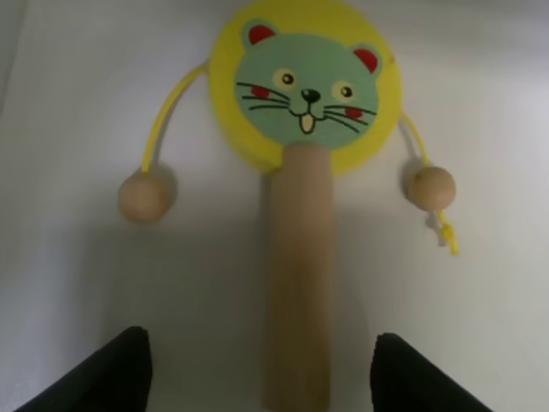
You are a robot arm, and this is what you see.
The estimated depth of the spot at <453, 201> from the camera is 0.117 m.
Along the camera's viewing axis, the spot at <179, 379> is 0.098 m out.
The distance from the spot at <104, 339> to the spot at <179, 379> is 0.020 m.
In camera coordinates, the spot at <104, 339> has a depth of 0.097 m.
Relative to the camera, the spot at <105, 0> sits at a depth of 0.109 m.
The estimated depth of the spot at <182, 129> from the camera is 0.107 m.
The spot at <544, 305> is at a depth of 0.117 m.
